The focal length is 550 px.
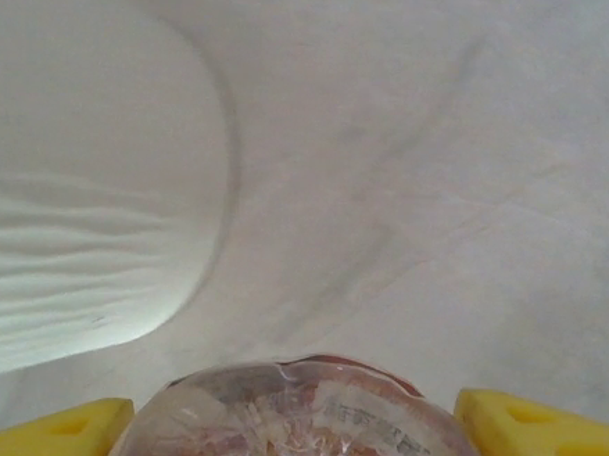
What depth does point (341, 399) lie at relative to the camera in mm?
71

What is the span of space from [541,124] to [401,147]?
6.3 cm

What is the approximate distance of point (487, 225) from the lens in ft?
0.799

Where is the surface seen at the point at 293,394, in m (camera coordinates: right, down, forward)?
(-0.001, 0.022, 0.071)

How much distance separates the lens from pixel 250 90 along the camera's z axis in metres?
0.314

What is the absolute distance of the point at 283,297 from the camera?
0.293 meters

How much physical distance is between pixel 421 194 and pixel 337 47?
0.092 meters

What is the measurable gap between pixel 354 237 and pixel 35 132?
0.152m

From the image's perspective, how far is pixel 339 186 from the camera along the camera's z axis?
281mm

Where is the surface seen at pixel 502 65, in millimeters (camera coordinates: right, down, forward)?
(89, -73, 244)

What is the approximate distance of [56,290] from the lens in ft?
0.760

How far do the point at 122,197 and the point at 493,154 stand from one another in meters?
0.167

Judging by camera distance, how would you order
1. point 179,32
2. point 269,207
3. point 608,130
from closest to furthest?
point 608,130 < point 269,207 < point 179,32

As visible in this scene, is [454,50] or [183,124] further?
[183,124]

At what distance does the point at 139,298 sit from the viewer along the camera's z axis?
0.288 m

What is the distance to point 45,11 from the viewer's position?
0.698 feet

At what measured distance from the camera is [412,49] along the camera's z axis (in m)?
0.266

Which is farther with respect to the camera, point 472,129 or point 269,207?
point 269,207

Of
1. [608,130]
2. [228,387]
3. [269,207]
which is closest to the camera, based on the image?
[228,387]

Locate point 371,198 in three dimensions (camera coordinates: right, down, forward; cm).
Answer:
(3.3, -1.4, 27.2)

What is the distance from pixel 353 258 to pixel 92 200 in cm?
12.6

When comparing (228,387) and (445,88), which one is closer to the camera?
(228,387)

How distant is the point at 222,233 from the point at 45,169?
12.6cm
